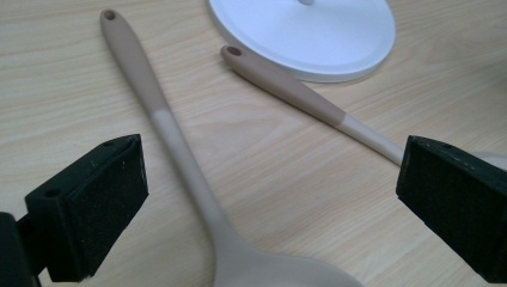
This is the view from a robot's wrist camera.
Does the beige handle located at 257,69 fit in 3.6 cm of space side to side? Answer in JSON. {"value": true}
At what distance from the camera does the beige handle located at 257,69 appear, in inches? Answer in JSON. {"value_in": 8.5}
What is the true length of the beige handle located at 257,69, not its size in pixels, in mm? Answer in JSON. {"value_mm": 117}
